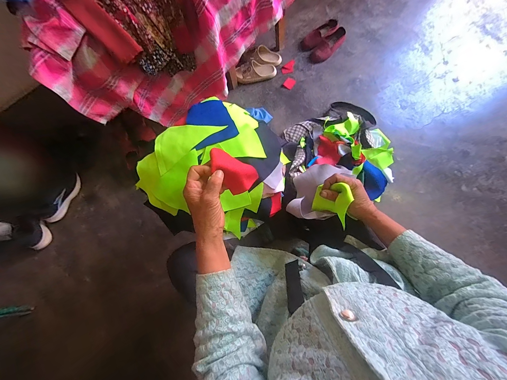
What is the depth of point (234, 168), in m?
0.350
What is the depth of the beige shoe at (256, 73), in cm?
110.6
